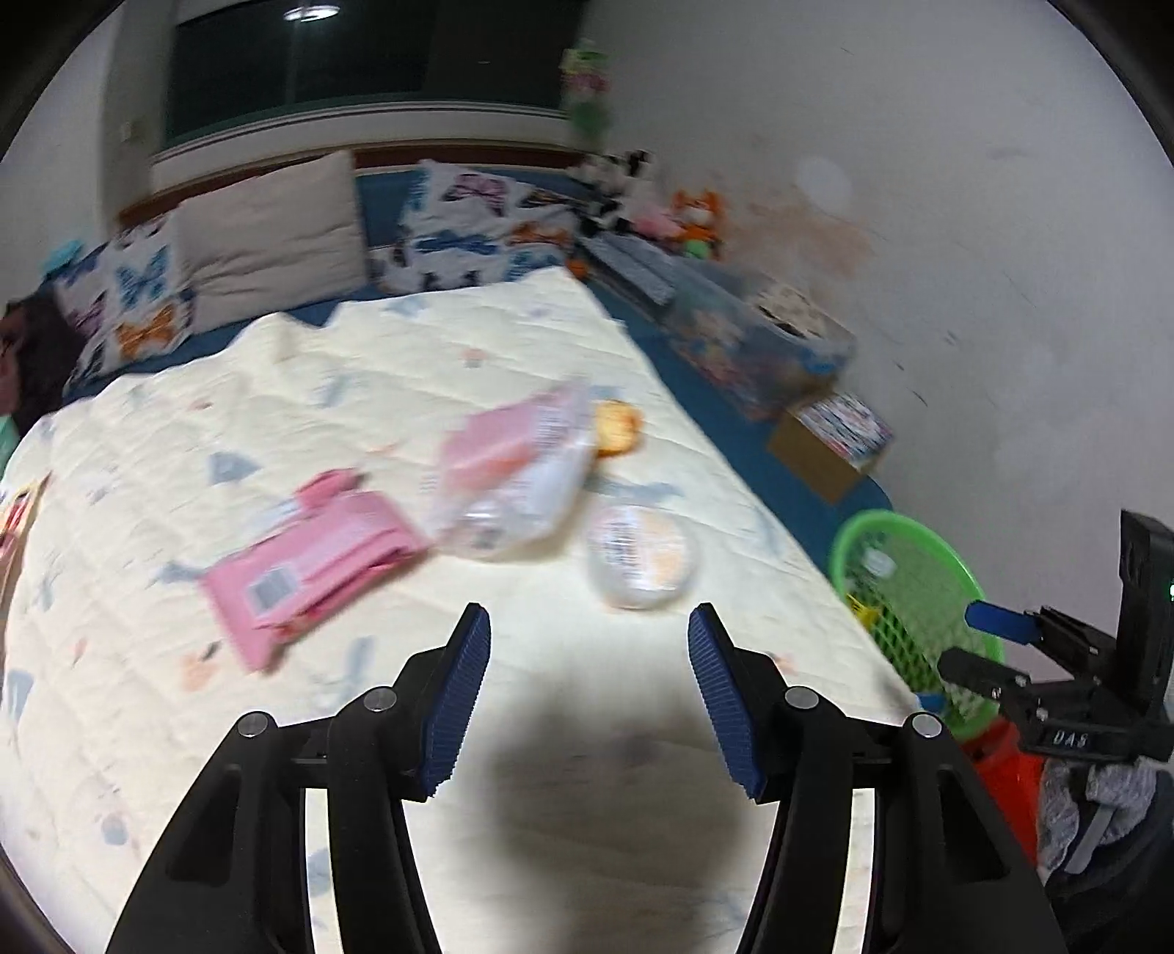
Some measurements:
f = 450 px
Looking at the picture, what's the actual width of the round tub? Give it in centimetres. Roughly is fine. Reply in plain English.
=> A gripper closing on the round tub needs an opening of about 6 cm.
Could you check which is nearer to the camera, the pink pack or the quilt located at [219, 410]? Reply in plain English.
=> In the comparison between the pink pack and the quilt, the closer to the camera is the pink pack.
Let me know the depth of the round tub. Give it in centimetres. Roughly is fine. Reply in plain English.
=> The round tub sits 25 cm from the camera.
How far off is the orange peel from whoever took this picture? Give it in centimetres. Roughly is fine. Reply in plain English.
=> Looking through the camera, the orange peel is about 33 cm away.
